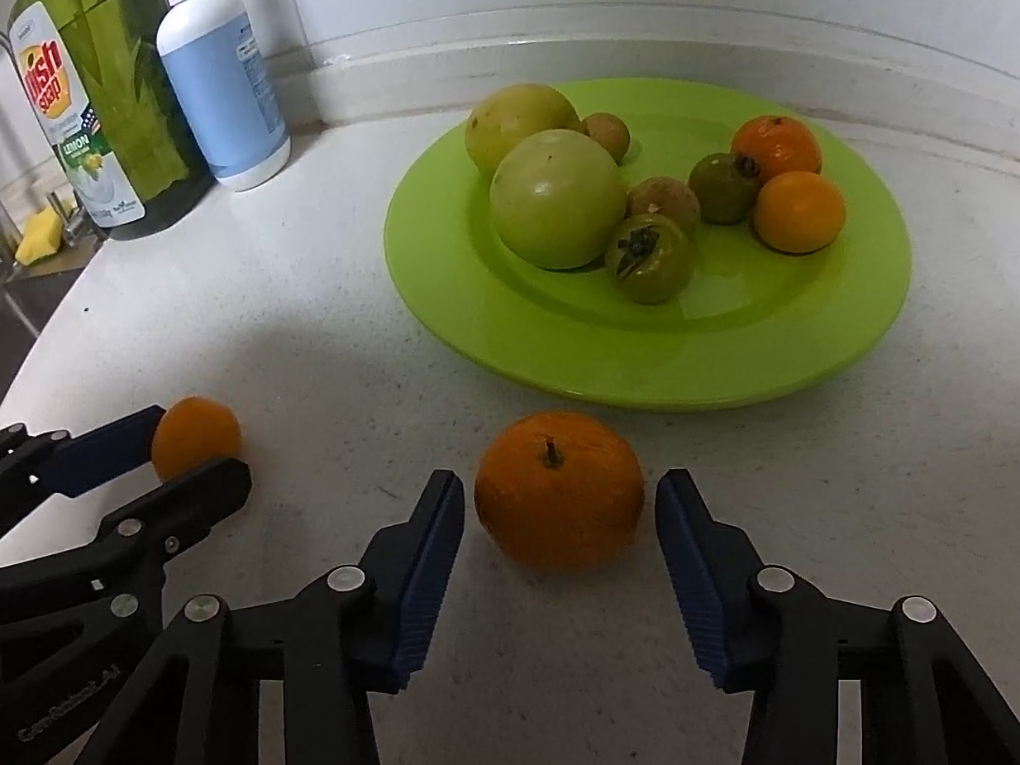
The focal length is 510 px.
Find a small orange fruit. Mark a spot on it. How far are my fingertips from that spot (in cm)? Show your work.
Where the fingertips would meet: pixel (563, 484), depth ≈ 12.9 cm
Small orange fruit: pixel (559, 486), depth ≈ 10.8 cm
Ahead = object depth - fingertip depth = 10.8 - 12.9 = -2.1 cm
Right of the fingertips ≈ -0.1 cm
Down from the fingertips ≈ -0.6 cm
Distance = sqrt(ahead^2 + right^2 + down^2) = sqrt((-2.1)^2 + (-0.1)^2 + (-0.6)^2) = 2.2 cm
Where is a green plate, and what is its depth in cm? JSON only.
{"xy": [760, 322], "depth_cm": 16.0}
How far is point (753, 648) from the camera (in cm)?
6.4
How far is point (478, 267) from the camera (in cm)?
18.6
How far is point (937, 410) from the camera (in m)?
0.144
